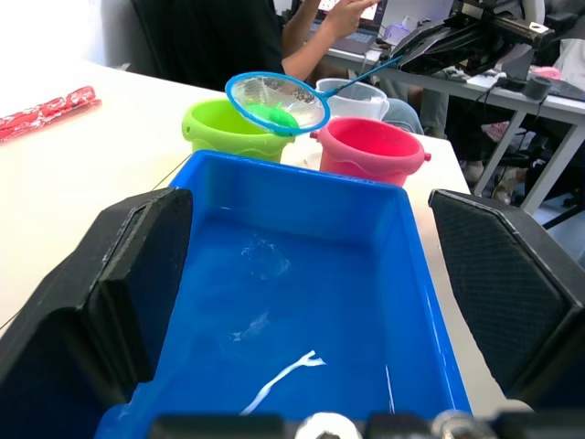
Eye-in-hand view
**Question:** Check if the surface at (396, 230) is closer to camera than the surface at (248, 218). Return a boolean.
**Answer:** true

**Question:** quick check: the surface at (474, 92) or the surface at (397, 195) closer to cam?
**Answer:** surface at (397, 195)

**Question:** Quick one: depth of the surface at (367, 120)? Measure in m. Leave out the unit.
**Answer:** 0.401

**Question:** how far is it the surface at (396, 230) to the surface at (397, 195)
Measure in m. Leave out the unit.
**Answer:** 0.037

